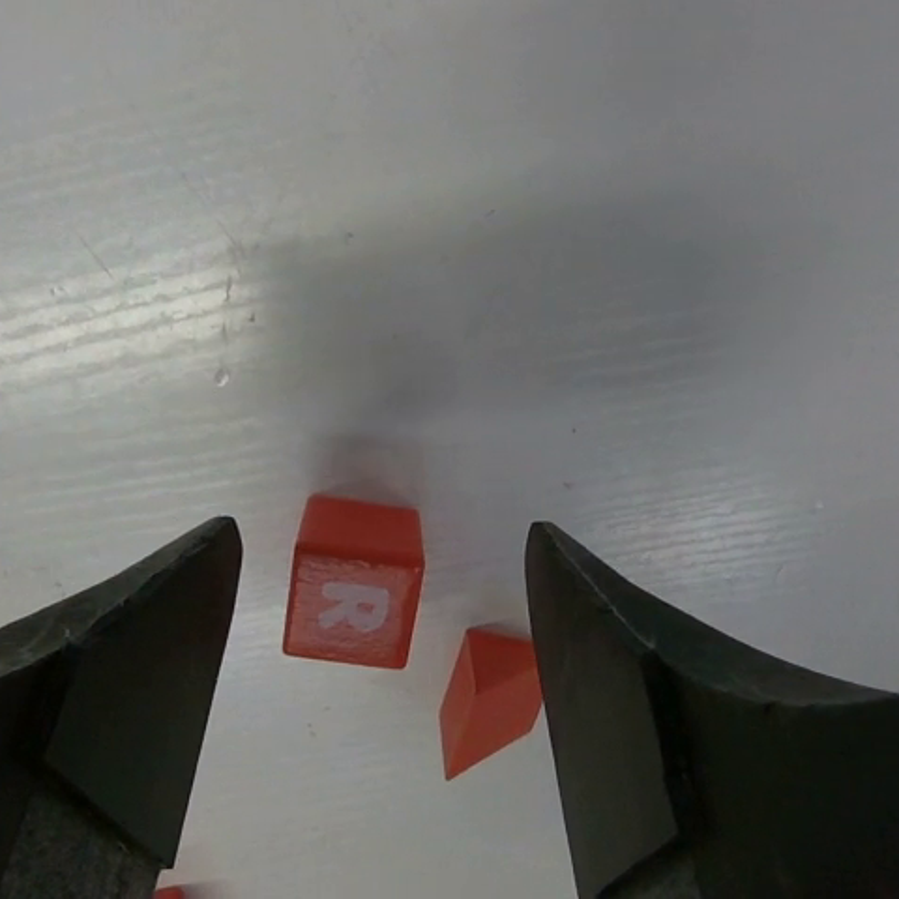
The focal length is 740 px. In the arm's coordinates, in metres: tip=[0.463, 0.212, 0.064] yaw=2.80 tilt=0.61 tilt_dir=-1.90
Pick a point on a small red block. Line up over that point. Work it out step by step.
Small red block: at (360, 551)
Going straight down, the gripper lands at: (388, 475)
Gap right in the picture ≈ -0.005 m
Gap up in the picture ≈ -0.009 m
Picture right, in the arm's axes = (cos(yaw), sin(yaw)) = (cos(2.80), sin(2.80)) = (-0.942, 0.335)
Picture up, in the arm's axes = (-sin(yaw), cos(yaw)) = (-0.335, -0.942)
Move = gap right × picture right + gap up × picture up = -0.005 × (-0.942, 0.335) + (-0.009) × (-0.335, -0.942) = (0.008, 0.007) m
Target = tip + move = (0.463, 0.212) + (0.008, 0.007) = (0.471, 0.219) m
Length of the move = √(0.008² + 0.007²) = 0.011 m
Lined up already (within 0.02 m)? 0.011 < 0.02, so yes
